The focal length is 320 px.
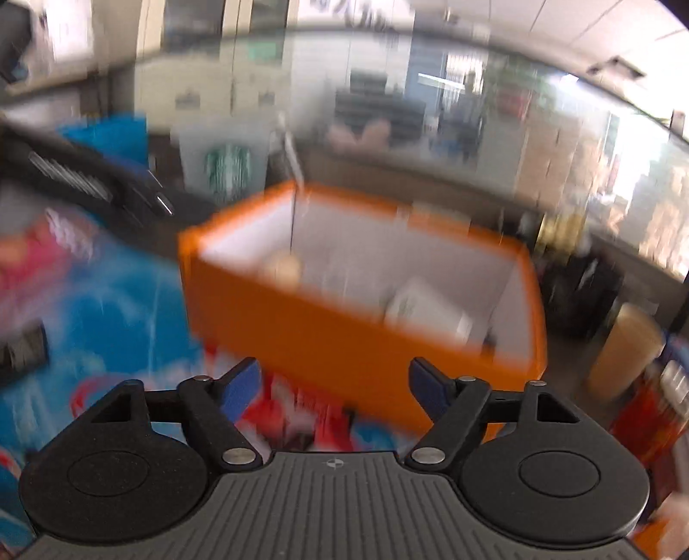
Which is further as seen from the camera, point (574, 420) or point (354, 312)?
point (354, 312)

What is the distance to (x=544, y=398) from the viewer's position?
72 millimetres

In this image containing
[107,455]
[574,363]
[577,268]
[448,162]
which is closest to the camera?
[107,455]

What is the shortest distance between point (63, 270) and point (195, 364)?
31.2 centimetres

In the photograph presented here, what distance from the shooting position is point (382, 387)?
0.211 metres

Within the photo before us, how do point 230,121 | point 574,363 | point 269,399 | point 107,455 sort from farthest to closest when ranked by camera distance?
point 230,121 → point 574,363 → point 269,399 → point 107,455

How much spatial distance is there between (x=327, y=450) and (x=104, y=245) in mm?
460

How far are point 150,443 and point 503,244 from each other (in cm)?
35.5

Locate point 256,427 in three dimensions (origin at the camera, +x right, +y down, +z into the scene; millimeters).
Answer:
(-60, 111, 231)

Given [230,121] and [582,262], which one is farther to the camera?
[230,121]

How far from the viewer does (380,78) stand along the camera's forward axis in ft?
1.350

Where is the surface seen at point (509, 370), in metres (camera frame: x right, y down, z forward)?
(0.105, 0.050, 0.165)

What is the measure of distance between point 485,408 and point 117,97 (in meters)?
1.096

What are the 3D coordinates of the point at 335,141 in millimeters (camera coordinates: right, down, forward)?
(6, -240, 497)

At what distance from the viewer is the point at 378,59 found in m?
0.397

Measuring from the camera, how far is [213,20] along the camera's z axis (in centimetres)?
77.6

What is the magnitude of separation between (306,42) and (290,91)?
0.094 m

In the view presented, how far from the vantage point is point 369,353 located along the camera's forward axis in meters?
0.202

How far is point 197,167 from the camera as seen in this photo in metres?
0.390

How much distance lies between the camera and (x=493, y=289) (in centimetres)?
34.1

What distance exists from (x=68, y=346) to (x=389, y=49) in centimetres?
57.4

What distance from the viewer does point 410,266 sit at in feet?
1.230

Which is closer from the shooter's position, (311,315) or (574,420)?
(574,420)
